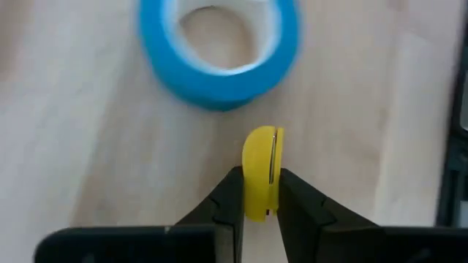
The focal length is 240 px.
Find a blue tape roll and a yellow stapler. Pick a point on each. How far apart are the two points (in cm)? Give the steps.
Blue tape roll: at (219, 51), depth ≈ 10.1 cm
Yellow stapler: at (261, 169), depth ≈ 9.3 cm
Gap in the image plane ≈ 5.2 cm
Depth gap = 10.1 - 9.3 = 0.8 cm
Total distance = √(gap in the image plane² + depth gap²) = √(5.2² + 0.8²) = 5.3 cm
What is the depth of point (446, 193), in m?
0.125
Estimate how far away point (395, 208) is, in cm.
11.8
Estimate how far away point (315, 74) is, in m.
0.110
